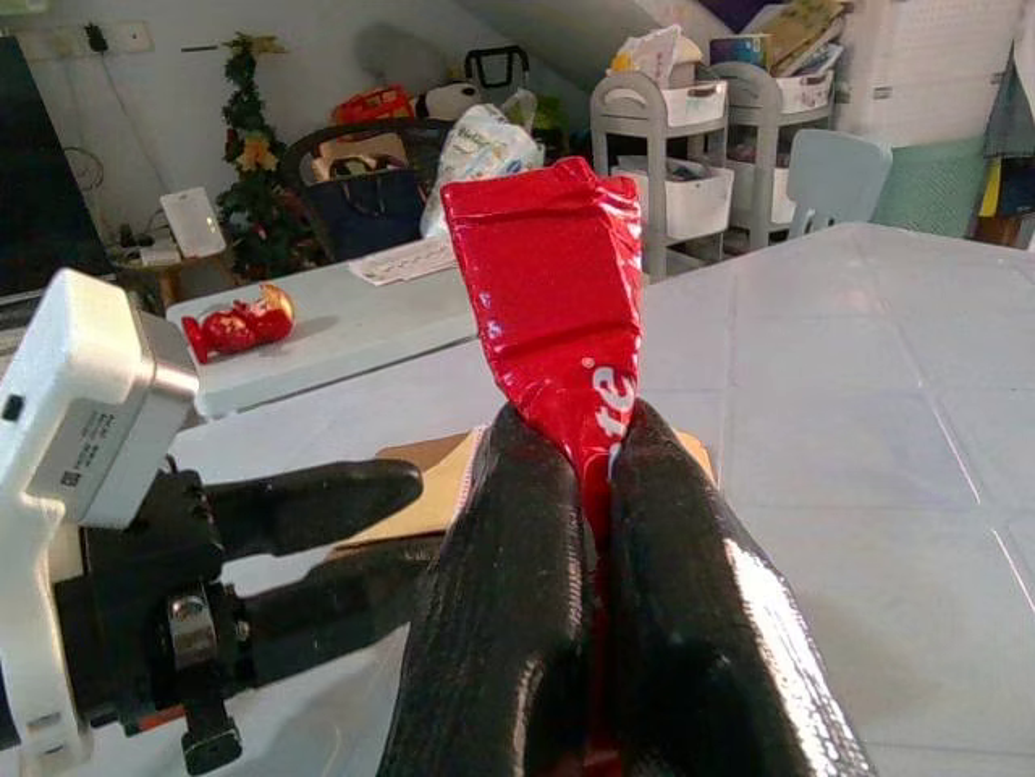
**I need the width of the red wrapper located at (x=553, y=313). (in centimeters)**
2.1

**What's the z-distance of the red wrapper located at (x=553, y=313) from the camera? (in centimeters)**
8.8

